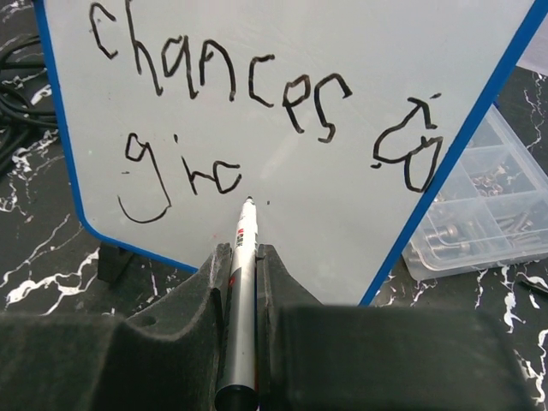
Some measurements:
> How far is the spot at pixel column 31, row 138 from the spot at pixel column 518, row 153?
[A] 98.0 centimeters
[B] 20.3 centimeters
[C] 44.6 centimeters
C
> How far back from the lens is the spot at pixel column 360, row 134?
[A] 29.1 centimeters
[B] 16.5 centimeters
B
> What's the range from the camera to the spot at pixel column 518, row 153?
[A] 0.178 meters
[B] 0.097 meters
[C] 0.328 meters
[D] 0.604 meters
C
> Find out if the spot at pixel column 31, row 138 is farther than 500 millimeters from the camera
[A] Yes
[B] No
B
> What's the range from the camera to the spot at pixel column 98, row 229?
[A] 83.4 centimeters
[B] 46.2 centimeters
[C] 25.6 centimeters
C
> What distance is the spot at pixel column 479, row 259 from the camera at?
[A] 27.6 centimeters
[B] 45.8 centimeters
A
